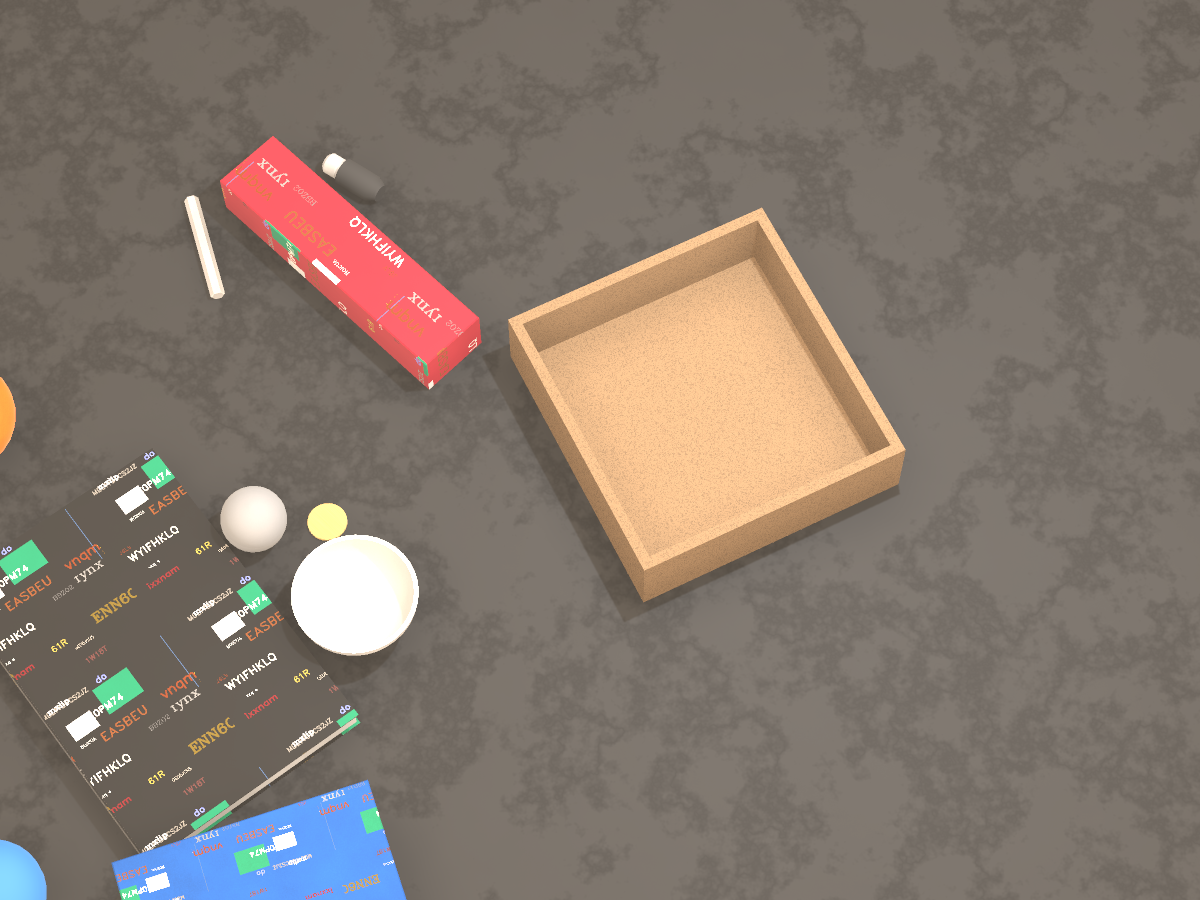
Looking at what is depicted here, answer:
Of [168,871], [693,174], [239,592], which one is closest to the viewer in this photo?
[168,871]

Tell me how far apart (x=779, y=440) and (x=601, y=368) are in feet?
0.422

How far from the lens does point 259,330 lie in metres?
2.011

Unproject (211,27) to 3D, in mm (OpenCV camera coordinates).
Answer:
(-274, -298, 2111)

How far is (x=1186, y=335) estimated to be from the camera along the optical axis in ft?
6.583

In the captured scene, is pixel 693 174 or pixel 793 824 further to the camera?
pixel 693 174

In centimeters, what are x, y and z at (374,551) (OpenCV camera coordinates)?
(-14.5, 6.5, 192.1)

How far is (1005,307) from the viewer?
6.614 feet

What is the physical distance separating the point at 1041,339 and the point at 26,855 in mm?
744

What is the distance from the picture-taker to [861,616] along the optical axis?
192.3 cm

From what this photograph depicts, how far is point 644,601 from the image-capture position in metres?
1.927

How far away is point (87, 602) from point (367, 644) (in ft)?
0.594

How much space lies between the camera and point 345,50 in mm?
2103

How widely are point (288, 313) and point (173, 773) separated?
0.335 metres

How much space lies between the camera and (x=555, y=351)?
200.0 centimetres

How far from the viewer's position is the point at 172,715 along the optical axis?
1.880 metres

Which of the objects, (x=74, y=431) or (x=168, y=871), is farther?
(x=74, y=431)
